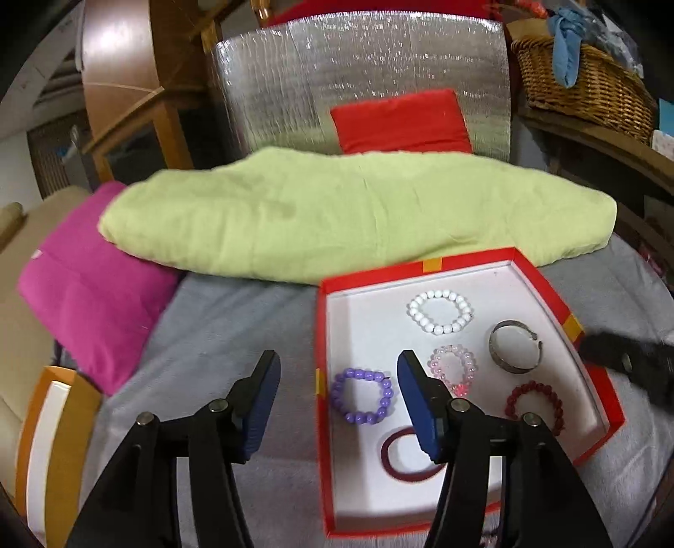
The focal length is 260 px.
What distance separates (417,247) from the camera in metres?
0.300

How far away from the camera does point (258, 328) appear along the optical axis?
0.300m

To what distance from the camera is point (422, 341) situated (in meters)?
0.243

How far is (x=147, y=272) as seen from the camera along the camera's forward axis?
1.074 feet

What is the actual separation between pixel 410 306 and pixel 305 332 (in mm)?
120

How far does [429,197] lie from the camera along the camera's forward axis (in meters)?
0.321

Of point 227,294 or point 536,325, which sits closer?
point 536,325

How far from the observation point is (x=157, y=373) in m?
0.261

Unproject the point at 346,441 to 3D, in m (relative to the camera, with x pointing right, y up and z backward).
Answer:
(0.008, -0.124, -0.183)

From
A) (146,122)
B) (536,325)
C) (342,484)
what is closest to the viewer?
(342,484)

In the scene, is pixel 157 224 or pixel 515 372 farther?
pixel 157 224

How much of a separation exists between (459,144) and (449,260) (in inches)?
22.17

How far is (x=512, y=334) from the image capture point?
8.71 inches

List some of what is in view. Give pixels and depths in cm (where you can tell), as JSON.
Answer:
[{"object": "long green folded blanket", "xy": [337, 211], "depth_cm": 30.8}, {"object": "red tray", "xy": [548, 291], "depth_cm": 22.5}, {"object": "pink pillow", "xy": [89, 291]}, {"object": "grey cover", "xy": [219, 337], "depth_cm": 29.7}]

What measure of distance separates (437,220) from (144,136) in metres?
0.857

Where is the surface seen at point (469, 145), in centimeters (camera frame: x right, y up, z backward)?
(41.2, 44.3, -63.1)

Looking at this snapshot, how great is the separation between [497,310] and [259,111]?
880 mm

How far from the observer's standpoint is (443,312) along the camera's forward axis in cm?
26.4
